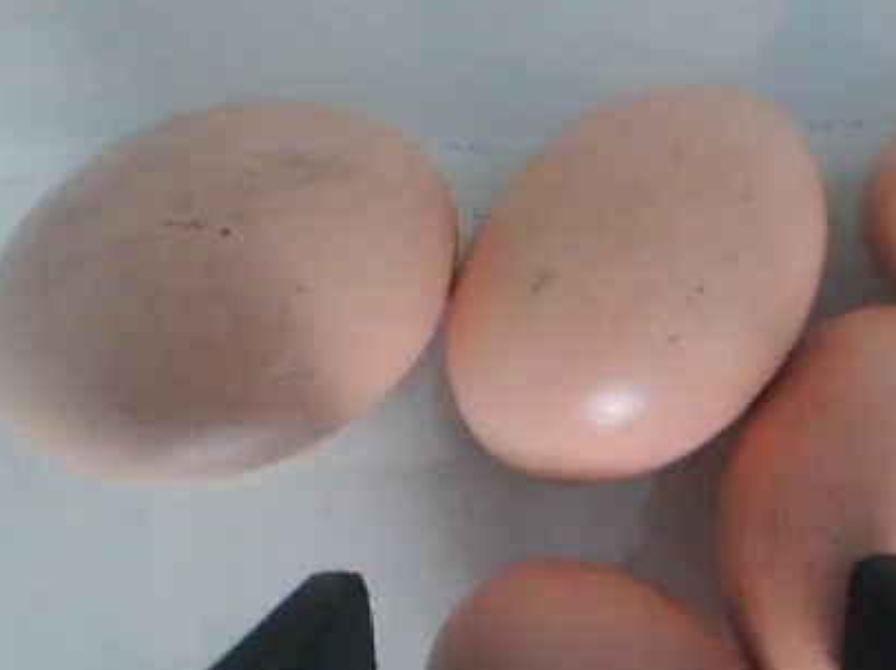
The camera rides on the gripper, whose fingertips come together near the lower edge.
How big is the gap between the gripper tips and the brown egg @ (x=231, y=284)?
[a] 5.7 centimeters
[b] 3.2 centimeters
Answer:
[a]
